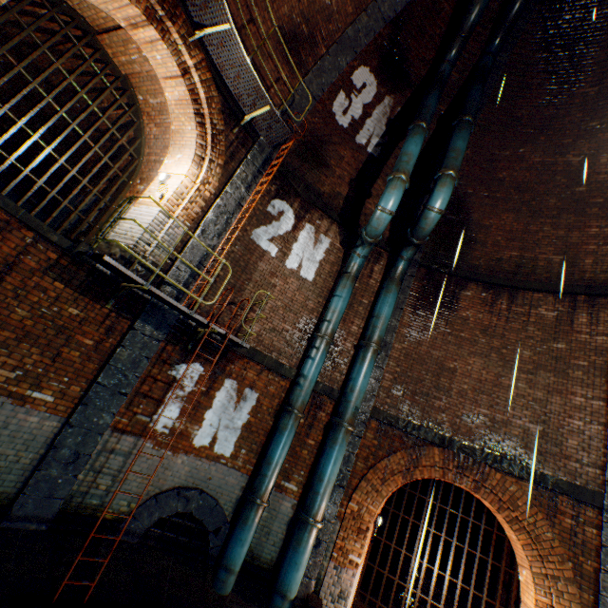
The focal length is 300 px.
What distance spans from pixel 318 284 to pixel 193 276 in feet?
11.8

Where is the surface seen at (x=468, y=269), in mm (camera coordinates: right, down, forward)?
(5219, -1098, 9625)

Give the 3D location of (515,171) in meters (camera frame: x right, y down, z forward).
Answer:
(6.88, -4.32, 9.90)

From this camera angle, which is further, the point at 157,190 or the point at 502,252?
the point at 502,252

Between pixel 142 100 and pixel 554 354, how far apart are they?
500 inches

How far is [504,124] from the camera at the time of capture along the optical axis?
32.5 feet

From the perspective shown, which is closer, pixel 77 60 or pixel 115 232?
pixel 115 232

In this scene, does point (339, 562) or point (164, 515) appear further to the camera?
point (339, 562)

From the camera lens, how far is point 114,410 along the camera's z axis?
231 inches

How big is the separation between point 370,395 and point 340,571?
12.7ft

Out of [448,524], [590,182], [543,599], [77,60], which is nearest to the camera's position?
[543,599]

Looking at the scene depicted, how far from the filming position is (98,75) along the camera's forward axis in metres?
7.38

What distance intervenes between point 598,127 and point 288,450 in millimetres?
12593

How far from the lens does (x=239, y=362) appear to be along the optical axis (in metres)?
7.61

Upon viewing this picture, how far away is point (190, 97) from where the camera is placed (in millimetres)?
6660

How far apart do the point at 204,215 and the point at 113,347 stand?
11.5 ft

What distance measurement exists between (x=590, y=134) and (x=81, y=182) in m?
14.2

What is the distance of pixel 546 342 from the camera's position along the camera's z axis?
798cm

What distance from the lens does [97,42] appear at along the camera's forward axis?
23.4 feet

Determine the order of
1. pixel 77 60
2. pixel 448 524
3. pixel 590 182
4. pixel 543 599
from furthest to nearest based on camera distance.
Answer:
pixel 448 524
pixel 590 182
pixel 77 60
pixel 543 599

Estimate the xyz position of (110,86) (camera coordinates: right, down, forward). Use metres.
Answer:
(-4.86, -5.46, 7.64)

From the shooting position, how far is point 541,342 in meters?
8.03

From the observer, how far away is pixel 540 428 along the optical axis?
23.4 ft
